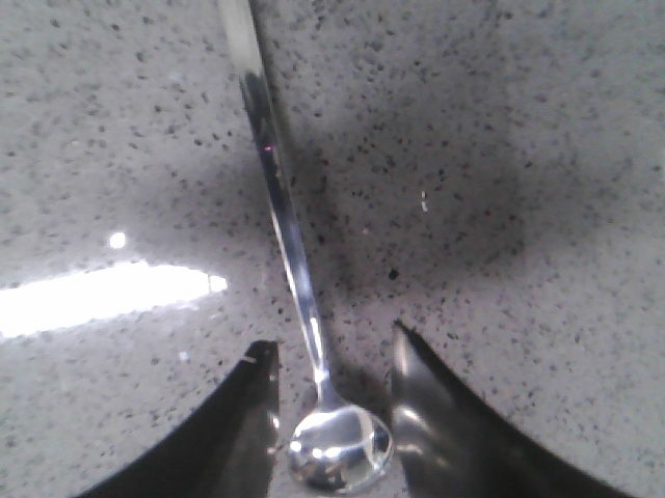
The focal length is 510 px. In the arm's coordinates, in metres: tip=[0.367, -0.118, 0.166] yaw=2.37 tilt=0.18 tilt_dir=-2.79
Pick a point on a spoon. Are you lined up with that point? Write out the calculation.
Spoon: pixel (340, 446)
Going straight down, the gripper lands at: (327, 300)
Offset right in the image ~ 0.003 m
Offset up in the image ~ -0.055 m
Image right, in the arm's axes = (cos(yaw), sin(yaw)) = (cos(2.37), sin(2.37)) = (-0.717, 0.697)
Image up, in the arm's axes = (-sin(yaw), cos(yaw)) = (-0.697, -0.717)
Move = offset right * image right + offset up * image up = 0.003 * (-0.717, 0.697) + (-0.055) * (-0.697, -0.717) = (0.036, 0.042) m
Target = tip + move = (0.367, -0.118) + (0.036, 0.042) = (0.403, -0.076) m
Length of the move = sqrt(0.036**2 + 0.042**2) = 0.055 m
Lined up (within 0.02 m)? 0.055 >= 0.02, so no
